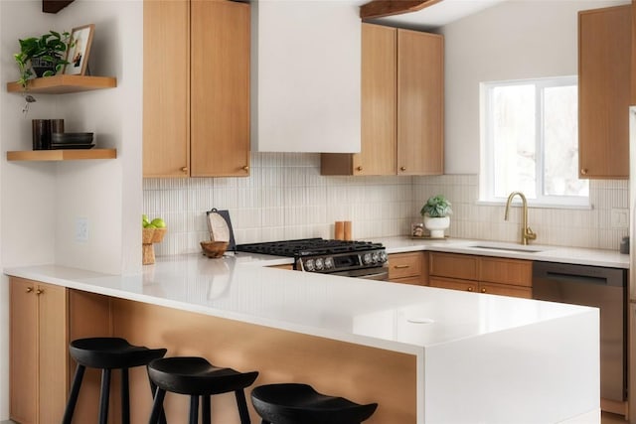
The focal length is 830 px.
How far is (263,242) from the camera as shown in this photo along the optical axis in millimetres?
5727

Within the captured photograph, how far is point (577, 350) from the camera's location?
3.00 metres

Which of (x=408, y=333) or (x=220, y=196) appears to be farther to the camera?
(x=220, y=196)

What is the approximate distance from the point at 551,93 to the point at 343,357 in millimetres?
3595

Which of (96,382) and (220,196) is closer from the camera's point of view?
(96,382)

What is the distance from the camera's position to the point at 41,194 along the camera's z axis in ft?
15.2

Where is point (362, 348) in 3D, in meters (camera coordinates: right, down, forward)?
(0.16, 0.48, 2.94)

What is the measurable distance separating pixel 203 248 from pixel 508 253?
198cm

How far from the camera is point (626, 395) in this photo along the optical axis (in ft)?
15.9

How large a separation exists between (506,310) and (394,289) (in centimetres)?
64

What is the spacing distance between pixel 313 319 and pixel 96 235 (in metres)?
1.91

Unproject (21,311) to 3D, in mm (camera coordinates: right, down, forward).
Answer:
(-1562, 523, 4395)

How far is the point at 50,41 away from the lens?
14.2 ft

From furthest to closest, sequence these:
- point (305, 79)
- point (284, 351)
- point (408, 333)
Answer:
point (305, 79), point (284, 351), point (408, 333)

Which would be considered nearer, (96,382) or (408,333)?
(408,333)

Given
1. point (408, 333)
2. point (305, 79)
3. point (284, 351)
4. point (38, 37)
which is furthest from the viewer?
point (305, 79)

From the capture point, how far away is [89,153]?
4.11 meters

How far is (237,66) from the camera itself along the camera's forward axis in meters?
5.12

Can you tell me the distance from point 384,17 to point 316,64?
688 millimetres

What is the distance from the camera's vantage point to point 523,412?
278 cm

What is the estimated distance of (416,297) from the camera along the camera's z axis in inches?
131

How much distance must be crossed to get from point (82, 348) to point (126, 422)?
0.39 metres

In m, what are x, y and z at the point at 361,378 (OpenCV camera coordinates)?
(0.15, 0.59, 2.95)
